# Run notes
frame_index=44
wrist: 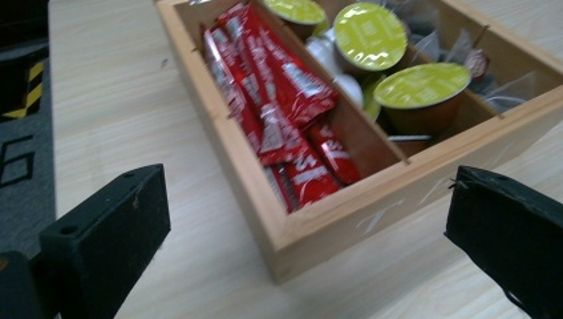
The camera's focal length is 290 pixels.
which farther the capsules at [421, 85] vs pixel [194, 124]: pixel [194, 124]
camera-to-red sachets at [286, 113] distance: 0.16m
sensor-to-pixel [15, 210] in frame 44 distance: 0.79m
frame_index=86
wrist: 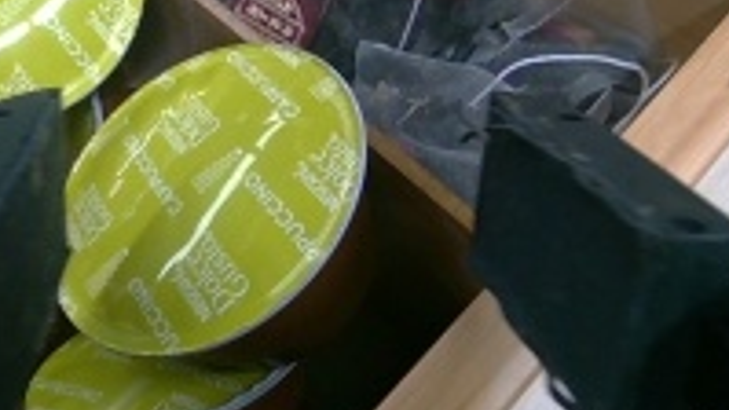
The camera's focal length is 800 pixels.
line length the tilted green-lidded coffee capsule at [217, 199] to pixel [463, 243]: 0.04m
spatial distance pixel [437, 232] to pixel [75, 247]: 0.06m
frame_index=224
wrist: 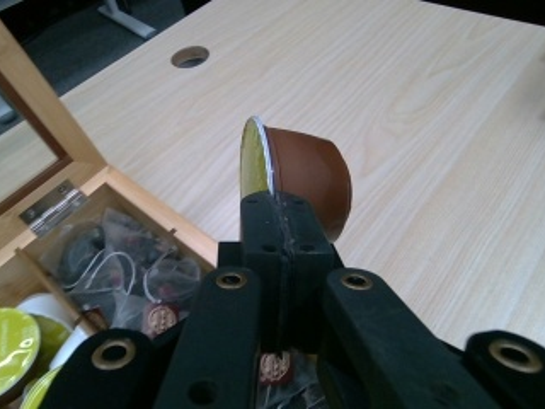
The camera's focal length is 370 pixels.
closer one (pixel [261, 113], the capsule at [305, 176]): the capsule at [305, 176]
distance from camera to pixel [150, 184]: 0.33m
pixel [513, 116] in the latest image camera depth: 0.35m
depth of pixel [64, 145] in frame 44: 0.24m
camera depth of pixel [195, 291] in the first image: 0.18m
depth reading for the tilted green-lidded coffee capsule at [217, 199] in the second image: 0.11m
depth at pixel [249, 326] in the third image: 0.06m
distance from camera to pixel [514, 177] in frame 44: 0.22m
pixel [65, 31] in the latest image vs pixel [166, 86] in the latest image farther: pixel [65, 31] in the latest image
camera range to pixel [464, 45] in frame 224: 0.43m
